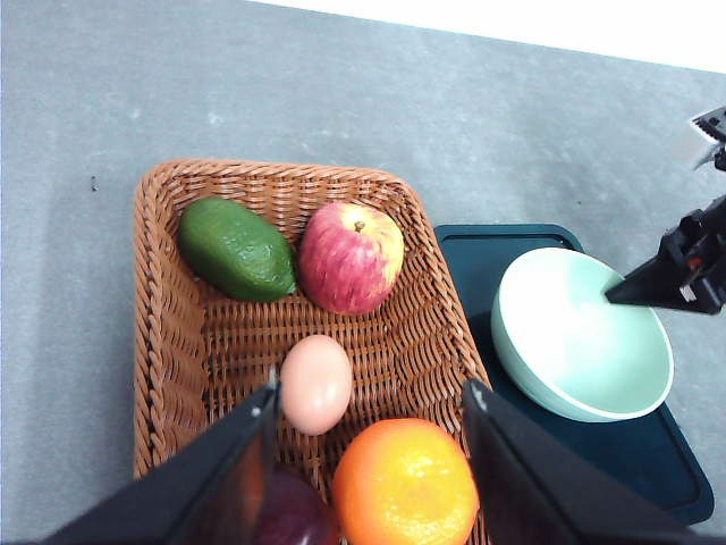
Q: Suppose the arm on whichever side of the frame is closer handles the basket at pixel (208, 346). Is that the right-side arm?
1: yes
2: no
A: 2
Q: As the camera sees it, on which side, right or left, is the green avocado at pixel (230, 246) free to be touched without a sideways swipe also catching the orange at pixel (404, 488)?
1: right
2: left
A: 2
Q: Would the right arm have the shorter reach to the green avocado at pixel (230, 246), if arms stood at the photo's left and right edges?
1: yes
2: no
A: 2
